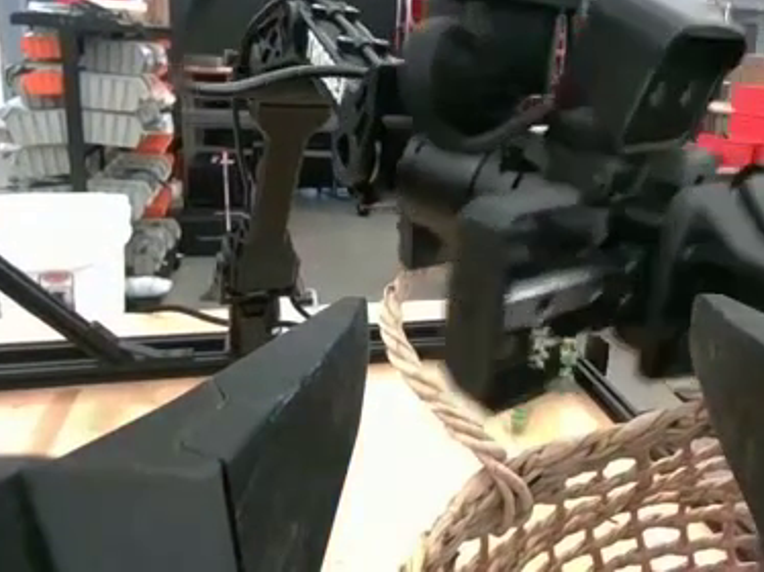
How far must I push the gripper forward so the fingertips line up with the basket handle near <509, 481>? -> 11.5 centimetres
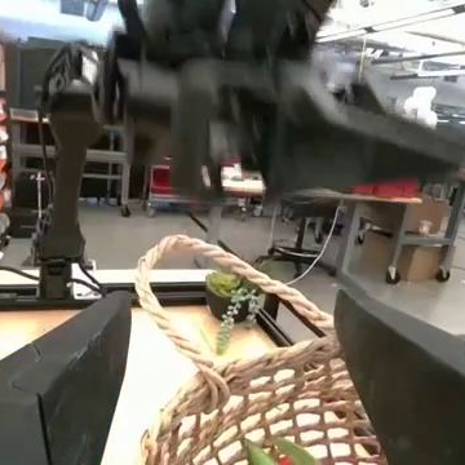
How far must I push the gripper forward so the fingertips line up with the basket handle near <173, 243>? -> 21.2 centimetres
